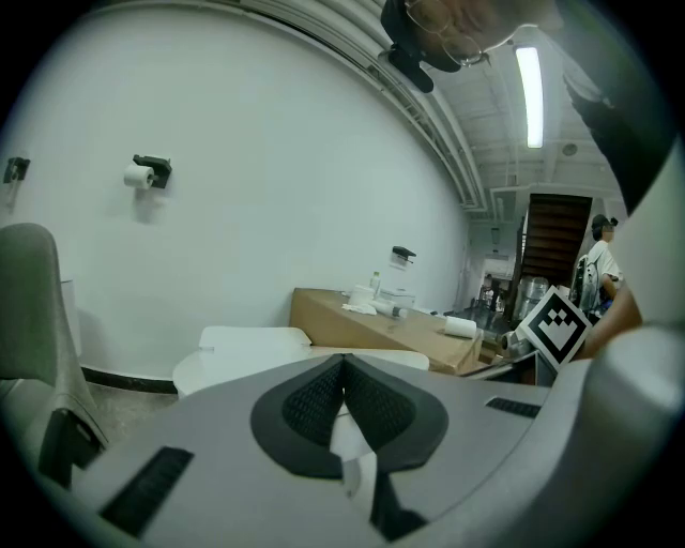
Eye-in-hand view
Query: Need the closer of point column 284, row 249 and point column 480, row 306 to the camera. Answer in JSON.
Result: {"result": "point column 284, row 249"}
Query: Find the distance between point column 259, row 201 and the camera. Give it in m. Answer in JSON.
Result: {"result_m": 0.705}
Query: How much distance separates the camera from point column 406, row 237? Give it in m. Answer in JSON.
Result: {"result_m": 1.481}
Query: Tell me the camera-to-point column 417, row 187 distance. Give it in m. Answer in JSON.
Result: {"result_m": 1.534}
